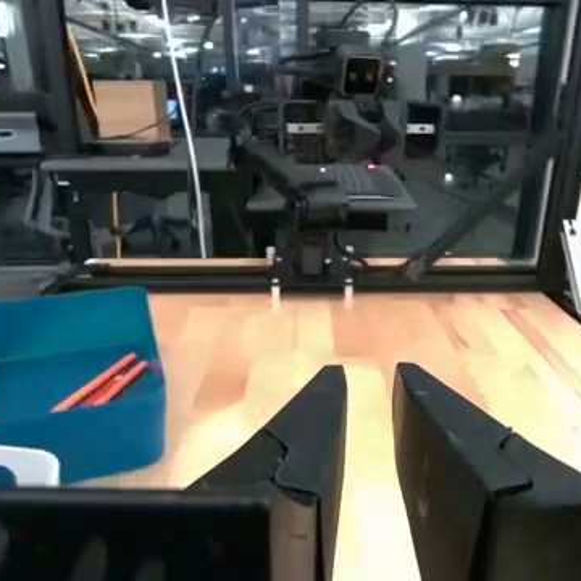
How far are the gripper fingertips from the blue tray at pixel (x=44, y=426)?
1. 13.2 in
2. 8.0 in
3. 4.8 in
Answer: 1
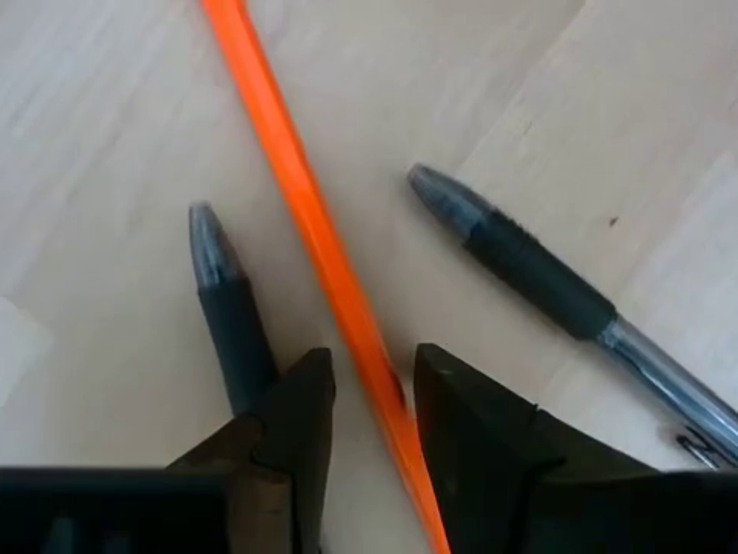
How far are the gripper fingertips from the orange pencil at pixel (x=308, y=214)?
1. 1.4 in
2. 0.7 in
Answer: 1
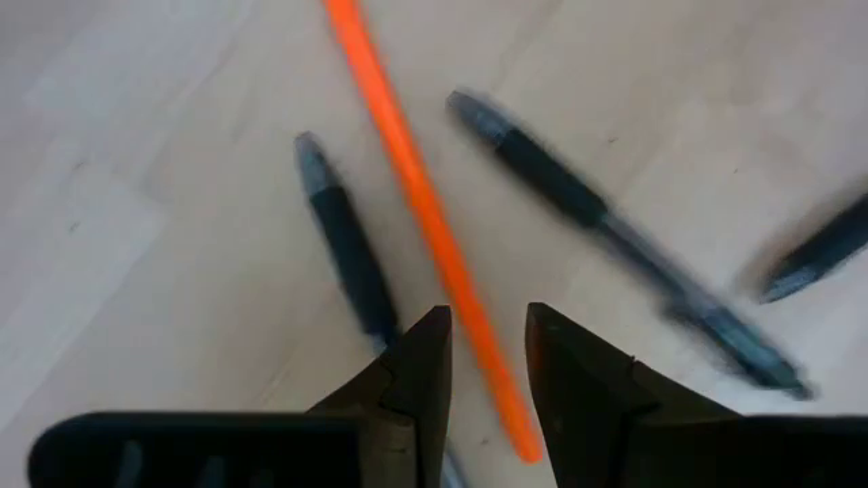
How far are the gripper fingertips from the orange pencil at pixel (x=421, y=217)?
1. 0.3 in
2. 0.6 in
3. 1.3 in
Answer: 3
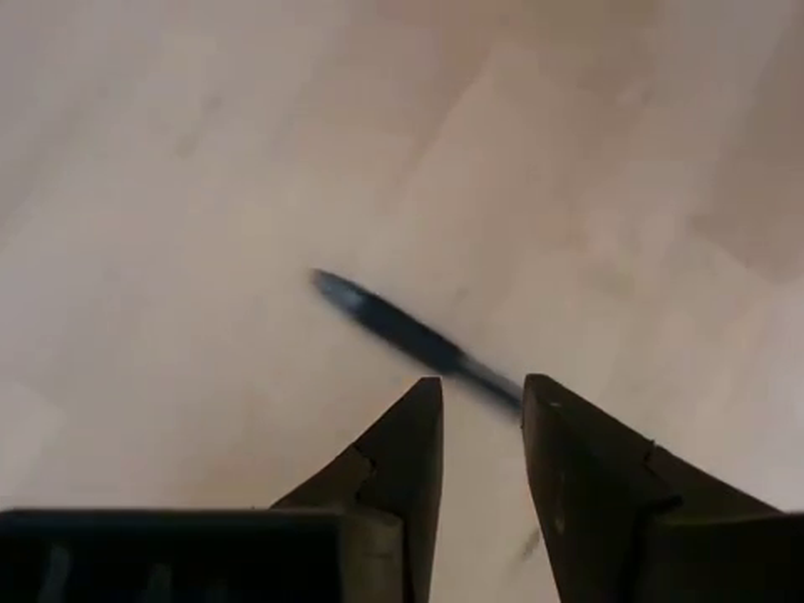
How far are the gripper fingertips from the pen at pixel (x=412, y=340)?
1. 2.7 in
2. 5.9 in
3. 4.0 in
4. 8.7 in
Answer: 1
